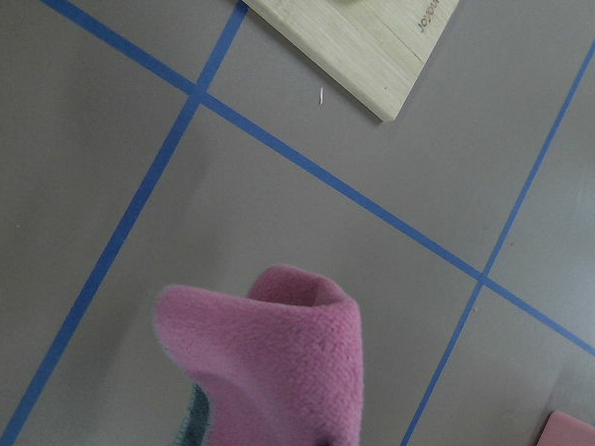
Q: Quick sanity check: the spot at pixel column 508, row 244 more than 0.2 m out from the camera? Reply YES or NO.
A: YES
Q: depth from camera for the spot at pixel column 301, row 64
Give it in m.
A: Estimated at 0.397 m.
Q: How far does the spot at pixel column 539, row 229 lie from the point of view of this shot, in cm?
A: 58.0 cm or so.
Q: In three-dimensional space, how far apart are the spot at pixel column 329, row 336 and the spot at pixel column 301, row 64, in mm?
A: Looks like 302 mm.
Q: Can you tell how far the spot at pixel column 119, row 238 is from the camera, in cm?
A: Estimated at 35.1 cm.
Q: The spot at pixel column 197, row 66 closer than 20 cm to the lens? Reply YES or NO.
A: NO
